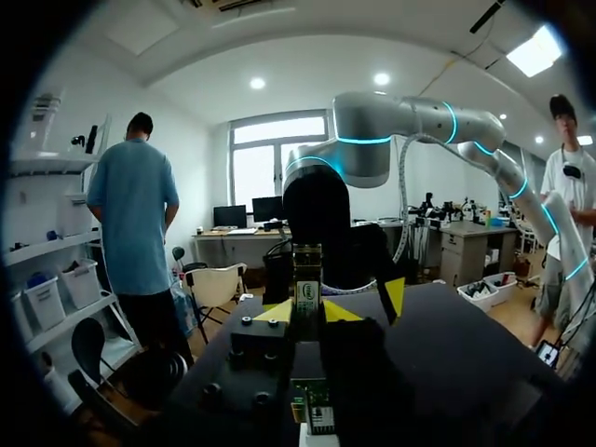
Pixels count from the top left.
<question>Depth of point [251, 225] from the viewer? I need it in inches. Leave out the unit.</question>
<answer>120.8</answer>
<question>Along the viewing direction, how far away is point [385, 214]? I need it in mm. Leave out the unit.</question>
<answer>2829</answer>
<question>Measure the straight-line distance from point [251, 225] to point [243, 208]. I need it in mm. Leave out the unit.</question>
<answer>328</answer>
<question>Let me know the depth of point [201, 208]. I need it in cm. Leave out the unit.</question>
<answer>274.7</answer>
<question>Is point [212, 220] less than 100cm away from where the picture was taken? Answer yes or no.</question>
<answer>no</answer>
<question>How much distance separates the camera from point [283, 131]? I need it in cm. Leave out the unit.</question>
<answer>290.9</answer>
